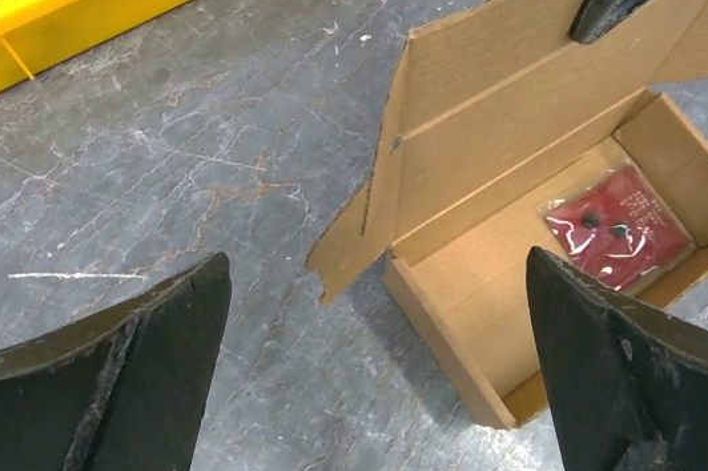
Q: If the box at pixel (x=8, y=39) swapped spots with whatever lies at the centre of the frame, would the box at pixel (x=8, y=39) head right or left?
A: right
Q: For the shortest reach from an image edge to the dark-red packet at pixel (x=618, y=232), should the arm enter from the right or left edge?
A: right
